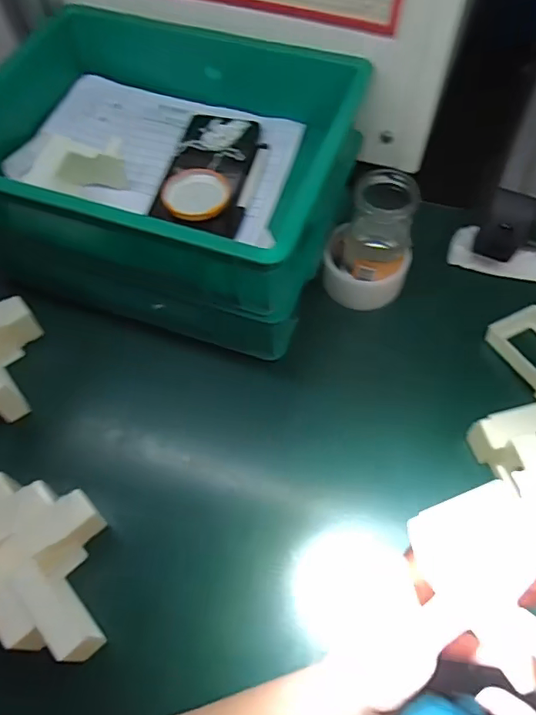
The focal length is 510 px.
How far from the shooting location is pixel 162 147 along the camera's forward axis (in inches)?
21.03

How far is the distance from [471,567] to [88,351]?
39.7cm

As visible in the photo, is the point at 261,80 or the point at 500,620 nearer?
the point at 500,620

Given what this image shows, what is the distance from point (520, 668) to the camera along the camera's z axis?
29.0cm

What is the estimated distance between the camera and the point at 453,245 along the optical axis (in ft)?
1.799

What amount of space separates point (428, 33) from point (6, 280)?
0.450 meters

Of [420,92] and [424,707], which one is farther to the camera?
[420,92]

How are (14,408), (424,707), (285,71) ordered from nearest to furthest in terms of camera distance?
(424,707) < (14,408) < (285,71)

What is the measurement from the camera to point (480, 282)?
0.567 meters

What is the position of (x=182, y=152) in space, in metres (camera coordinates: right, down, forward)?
(-0.086, -0.206, 0.515)

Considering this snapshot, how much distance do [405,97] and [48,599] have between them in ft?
1.736

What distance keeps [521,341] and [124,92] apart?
1.642ft

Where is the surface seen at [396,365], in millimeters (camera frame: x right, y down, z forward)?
(148, 9, 590)

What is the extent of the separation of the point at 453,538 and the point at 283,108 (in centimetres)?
45.7

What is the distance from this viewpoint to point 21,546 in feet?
1.242

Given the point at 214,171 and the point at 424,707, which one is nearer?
the point at 424,707

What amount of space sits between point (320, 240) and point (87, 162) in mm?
228

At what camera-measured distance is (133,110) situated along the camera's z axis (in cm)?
55.8

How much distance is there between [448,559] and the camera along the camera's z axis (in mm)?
289

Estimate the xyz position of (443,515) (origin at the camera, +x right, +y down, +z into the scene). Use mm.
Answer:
(101, 90, 295)

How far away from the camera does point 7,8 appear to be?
51.4 cm

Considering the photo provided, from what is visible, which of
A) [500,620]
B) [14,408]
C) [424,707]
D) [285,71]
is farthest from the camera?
[285,71]

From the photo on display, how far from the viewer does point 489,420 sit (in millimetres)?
422
